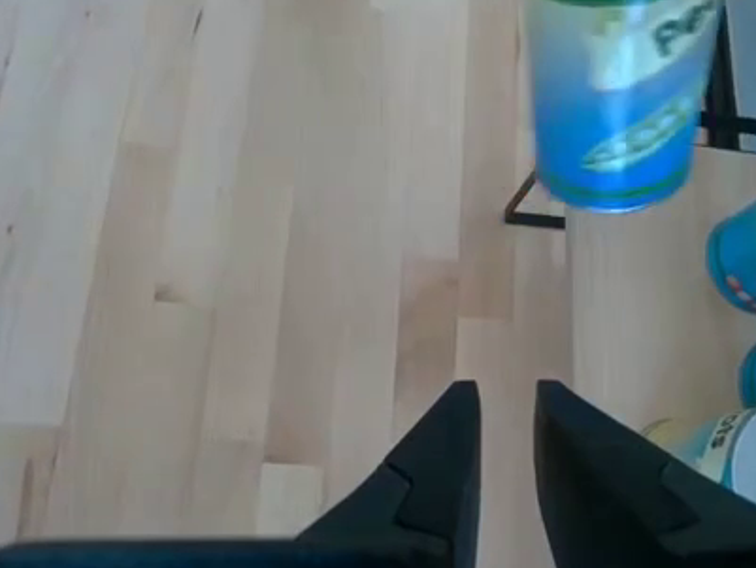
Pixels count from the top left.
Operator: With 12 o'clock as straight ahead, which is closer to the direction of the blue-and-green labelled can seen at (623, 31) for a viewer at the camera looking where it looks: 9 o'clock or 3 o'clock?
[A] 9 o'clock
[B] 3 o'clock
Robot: B
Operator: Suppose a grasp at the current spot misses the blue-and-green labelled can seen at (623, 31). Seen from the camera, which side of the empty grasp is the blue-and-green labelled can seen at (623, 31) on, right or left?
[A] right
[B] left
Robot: A
